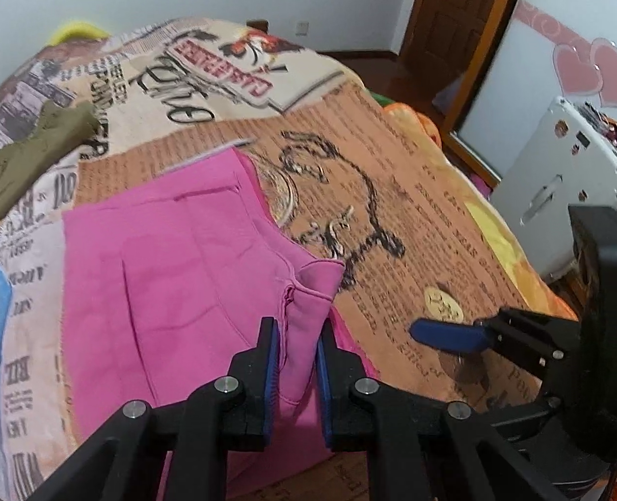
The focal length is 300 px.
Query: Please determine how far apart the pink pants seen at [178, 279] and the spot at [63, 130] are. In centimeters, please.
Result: about 29.0 cm
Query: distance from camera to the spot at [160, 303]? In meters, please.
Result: about 0.164 m
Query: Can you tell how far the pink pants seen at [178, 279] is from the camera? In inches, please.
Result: about 7.0 in
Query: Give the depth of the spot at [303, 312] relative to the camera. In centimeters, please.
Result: about 12.1 cm
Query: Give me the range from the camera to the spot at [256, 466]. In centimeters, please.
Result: about 10.5 cm
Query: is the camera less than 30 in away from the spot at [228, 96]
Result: yes
